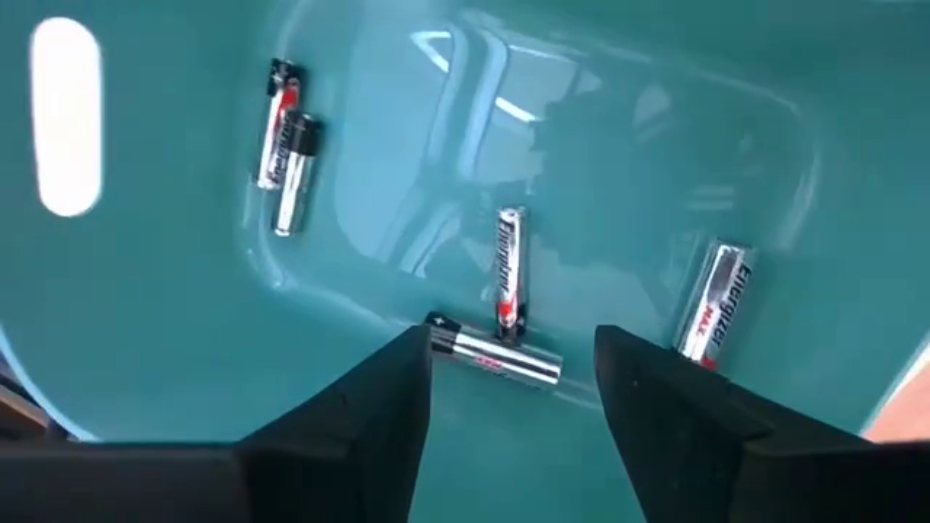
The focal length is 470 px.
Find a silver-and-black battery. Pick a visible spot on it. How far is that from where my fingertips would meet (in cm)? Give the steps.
Where the fingertips would meet: pixel (512, 349), depth ≈ 11.0 cm
Silver-and-black battery: pixel (301, 147), depth ≈ 16.1 cm
Ahead = object depth − fingertip depth = 16.1 − 11.0 = 5.1 cm
Right of the fingertips ≈ -6.7 cm
Down from the fingertips ≈ -6.0 cm
Total distance = √(ahead² + right² + down²) = √(5.1² + (-6.7)² + (-6.0)²) = 10.3 cm
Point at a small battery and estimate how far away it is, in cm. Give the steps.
Pixel: (721, 284)
Opposite edges: (692, 293), (735, 310)
Size in pixels = √((735 − 692)² + (310 − 293)²) = 46 px
Actual size ≈ 1.3 cm
Distance from the camera = focal length × actual size ÷ size in pixels = 470 × 1.3 ÷ 46 = 13.3 cm
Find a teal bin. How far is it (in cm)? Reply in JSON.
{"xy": [683, 122], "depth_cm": 13.9}
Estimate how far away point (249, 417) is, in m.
0.146
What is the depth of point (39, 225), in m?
0.118
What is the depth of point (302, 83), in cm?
16.0
